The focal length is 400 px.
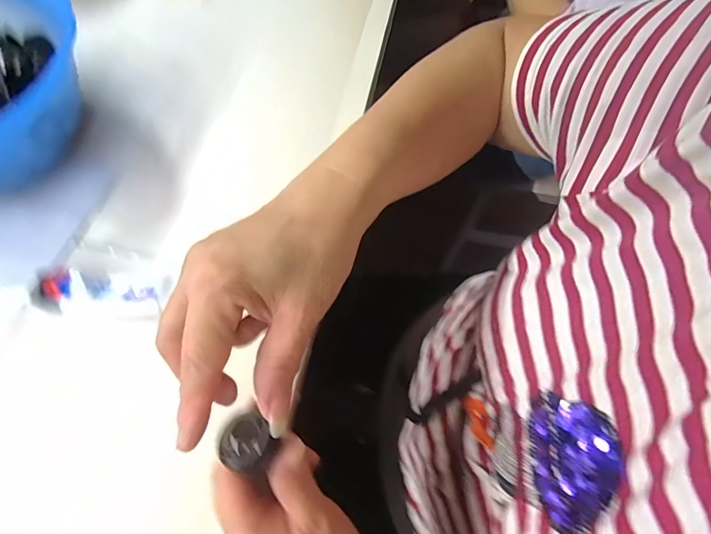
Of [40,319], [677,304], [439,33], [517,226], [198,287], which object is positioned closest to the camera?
[198,287]

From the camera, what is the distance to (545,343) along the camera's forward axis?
247 mm

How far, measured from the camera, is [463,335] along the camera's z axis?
0.352m

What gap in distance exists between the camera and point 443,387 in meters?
0.335

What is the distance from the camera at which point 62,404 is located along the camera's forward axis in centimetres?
30.1

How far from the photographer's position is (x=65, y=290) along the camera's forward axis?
30.7 centimetres

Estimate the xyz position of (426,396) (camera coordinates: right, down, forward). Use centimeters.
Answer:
(6.2, 11.3, 35.1)

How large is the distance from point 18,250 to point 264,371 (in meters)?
0.280

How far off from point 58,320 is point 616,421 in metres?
0.379

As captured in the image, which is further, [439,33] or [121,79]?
[439,33]

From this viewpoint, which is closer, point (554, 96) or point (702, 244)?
point (702, 244)

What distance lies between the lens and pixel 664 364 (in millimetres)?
188

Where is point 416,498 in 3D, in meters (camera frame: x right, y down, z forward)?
(0.055, 0.208, 0.361)

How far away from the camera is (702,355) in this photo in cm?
17.6

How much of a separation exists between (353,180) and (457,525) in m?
0.272

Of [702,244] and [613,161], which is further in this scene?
[613,161]

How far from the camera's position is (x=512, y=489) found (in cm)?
24.3

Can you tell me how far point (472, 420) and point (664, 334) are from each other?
155 millimetres

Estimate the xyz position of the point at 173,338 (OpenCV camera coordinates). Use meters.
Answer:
(-0.083, 0.033, 0.182)

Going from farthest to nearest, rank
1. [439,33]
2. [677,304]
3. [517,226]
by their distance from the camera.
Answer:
[517,226]
[439,33]
[677,304]

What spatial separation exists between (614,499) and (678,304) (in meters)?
0.097

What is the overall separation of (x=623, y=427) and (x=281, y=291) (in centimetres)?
18.1

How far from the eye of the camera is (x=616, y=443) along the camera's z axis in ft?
0.665
